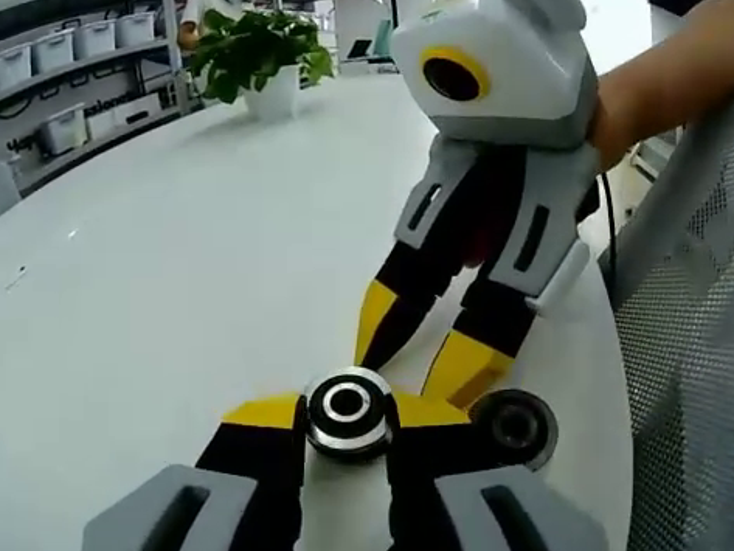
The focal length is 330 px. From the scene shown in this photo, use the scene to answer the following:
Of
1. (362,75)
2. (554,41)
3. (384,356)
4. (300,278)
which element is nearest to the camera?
(554,41)

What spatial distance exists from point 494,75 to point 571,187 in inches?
1.97

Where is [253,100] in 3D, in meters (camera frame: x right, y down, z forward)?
(-0.272, -0.415, 0.672)

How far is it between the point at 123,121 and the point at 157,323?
100.22 inches

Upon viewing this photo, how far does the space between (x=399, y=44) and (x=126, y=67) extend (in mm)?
3127

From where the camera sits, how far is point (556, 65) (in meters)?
0.080

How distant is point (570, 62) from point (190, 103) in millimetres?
2781

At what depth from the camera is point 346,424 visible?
0.123 metres

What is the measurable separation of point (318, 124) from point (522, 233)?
0.588 metres

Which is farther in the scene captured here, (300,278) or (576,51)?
(300,278)

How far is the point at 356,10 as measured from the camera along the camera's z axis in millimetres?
4265

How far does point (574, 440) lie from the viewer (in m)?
0.119

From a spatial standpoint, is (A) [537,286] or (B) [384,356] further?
(B) [384,356]

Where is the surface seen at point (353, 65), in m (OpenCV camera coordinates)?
(-0.083, -1.324, 1.782)

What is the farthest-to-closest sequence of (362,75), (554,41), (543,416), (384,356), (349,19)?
(349,19), (362,75), (384,356), (543,416), (554,41)

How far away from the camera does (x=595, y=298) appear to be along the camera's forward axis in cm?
18.9

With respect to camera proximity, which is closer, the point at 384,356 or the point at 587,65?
the point at 587,65

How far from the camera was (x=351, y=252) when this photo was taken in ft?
0.822

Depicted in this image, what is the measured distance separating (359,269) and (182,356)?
0.437 feet

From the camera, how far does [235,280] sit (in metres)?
0.230

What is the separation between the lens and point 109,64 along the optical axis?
144.6 centimetres

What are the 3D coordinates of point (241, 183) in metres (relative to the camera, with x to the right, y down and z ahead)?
(-0.159, -0.113, 0.381)

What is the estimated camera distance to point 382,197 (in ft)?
1.054
